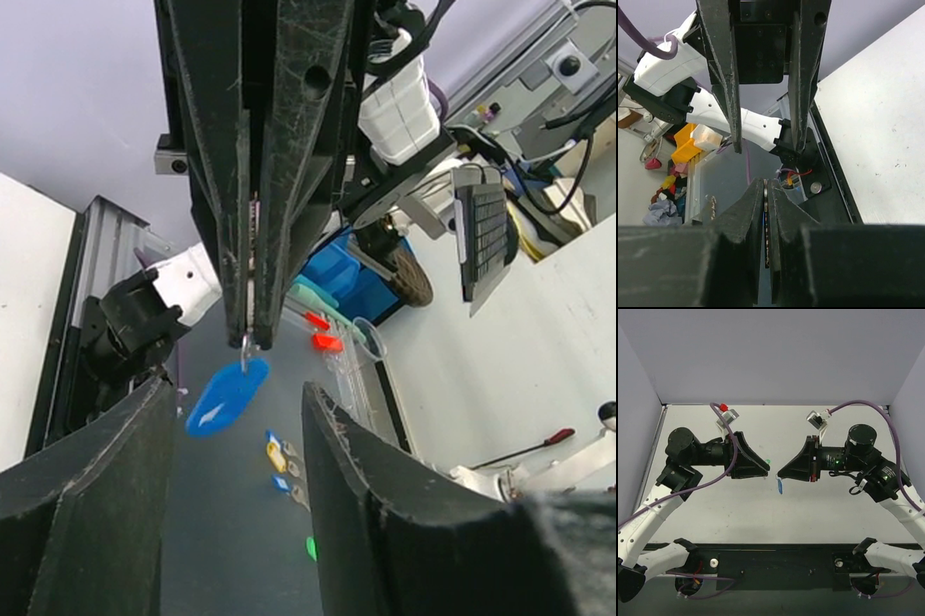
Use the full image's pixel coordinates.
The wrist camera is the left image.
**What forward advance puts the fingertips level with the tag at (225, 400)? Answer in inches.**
0.5

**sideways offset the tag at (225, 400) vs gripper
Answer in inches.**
left by 0.2

